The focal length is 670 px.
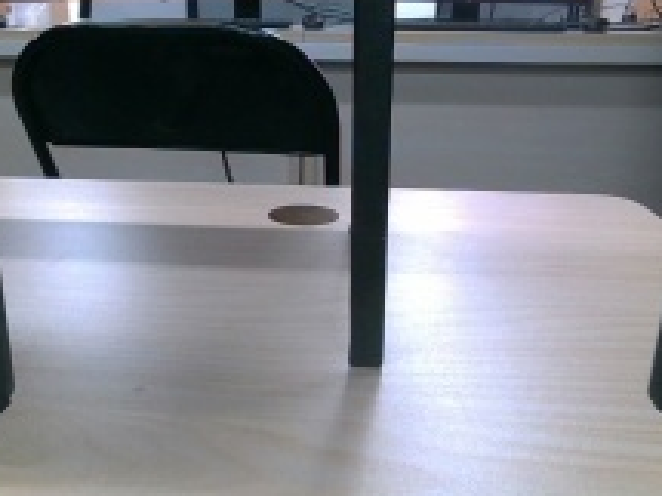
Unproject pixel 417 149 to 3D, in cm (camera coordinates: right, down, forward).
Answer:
(19.6, -23.0, 157.7)

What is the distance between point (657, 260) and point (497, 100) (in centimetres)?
116.9

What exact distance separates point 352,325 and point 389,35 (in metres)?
0.11

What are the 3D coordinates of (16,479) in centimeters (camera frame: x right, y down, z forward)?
(-9.7, 7.2, 20.1)

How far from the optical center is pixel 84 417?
235 mm

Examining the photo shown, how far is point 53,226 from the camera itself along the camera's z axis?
45.3cm

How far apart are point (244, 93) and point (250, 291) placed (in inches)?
20.72

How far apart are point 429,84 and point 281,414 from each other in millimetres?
1381

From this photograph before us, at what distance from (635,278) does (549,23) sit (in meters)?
1.60

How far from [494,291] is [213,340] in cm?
15.7

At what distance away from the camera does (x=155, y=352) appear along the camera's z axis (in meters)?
0.28

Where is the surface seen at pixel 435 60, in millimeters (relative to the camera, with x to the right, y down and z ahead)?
(230, -421, 1510)

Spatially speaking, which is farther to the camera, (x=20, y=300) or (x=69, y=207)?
(x=69, y=207)

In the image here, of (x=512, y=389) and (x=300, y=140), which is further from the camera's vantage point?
(x=300, y=140)

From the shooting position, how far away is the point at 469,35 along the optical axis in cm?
151.2

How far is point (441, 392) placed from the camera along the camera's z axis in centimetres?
26.4

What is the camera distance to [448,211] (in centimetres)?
52.6

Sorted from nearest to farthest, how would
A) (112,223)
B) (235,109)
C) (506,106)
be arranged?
1. (112,223)
2. (235,109)
3. (506,106)

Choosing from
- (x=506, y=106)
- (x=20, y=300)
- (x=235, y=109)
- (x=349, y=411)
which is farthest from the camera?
(x=506, y=106)

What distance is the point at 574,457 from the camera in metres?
0.23

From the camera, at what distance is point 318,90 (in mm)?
829

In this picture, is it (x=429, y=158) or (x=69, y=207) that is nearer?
(x=69, y=207)

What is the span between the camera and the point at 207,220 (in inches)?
18.87
